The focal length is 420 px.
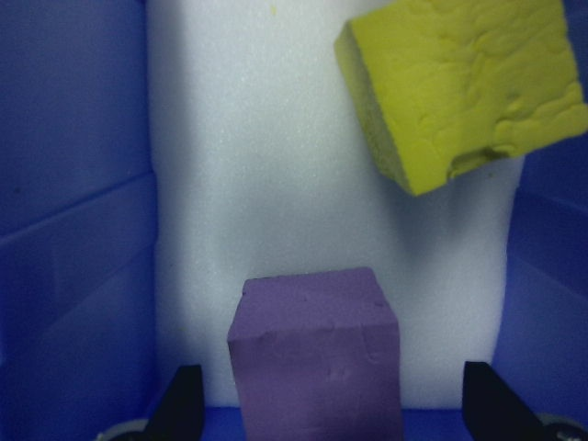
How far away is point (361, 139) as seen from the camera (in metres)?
0.19

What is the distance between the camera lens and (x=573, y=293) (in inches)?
6.24

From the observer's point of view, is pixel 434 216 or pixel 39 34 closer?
pixel 39 34

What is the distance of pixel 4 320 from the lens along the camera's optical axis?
0.10m

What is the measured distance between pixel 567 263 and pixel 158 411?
0.500ft

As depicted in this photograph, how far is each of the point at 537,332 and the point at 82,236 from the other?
181mm

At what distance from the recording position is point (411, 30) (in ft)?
0.41

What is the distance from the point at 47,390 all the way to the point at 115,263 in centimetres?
4.9

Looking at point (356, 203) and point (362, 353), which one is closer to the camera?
point (362, 353)

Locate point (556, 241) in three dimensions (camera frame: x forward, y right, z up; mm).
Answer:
(168, 102, -8)

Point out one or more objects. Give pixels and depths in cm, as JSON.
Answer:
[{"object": "yellow block", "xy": [458, 87], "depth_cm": 12.8}, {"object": "purple block", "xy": [318, 358], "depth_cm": 15.0}]

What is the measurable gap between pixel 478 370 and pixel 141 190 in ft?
0.47

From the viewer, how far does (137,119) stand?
0.576 feet

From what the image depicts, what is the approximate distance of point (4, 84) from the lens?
4.01 inches

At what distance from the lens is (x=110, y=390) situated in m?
0.17

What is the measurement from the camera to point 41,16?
114 millimetres

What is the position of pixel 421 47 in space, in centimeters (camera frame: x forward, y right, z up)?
(12.6, 3.7, 5.1)

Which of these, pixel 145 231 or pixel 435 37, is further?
pixel 145 231
